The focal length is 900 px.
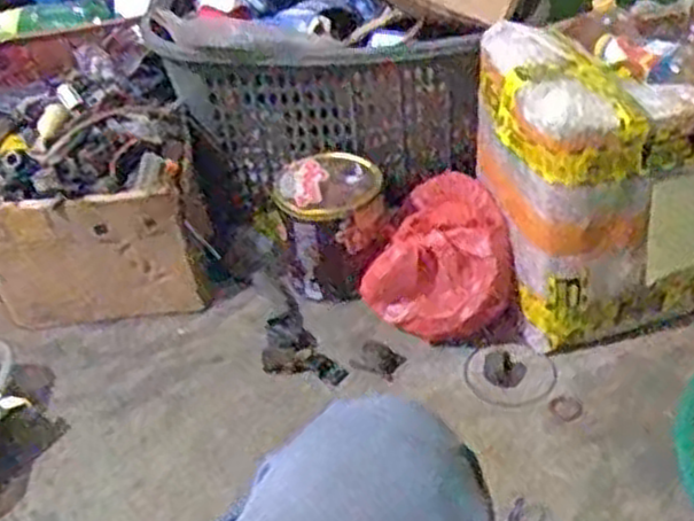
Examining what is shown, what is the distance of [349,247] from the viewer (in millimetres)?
1181

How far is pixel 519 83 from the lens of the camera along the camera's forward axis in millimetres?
1012

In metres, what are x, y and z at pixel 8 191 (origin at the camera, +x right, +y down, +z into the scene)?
(-0.412, -0.085, 1.135)

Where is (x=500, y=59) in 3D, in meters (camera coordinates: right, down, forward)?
(0.180, -0.235, 1.038)

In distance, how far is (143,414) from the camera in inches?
44.36

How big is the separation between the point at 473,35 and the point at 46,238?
593mm

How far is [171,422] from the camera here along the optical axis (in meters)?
1.10

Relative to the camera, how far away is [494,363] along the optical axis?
110.6 cm

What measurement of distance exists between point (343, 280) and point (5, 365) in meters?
0.42

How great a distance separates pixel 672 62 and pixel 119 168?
65.3 cm

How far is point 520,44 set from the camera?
1034 mm

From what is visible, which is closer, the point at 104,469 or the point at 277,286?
the point at 104,469

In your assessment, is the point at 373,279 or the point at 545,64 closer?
the point at 545,64

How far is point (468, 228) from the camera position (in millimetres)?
1095

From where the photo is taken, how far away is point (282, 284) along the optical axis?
47.41 inches

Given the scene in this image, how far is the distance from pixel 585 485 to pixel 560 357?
19.5 centimetres

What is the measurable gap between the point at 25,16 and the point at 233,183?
0.36 meters

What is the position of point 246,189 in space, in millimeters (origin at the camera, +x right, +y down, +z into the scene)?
(-137, -97, 1245)

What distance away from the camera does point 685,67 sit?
975 mm

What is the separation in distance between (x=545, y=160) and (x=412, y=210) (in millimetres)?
255

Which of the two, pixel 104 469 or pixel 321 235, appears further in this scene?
pixel 321 235
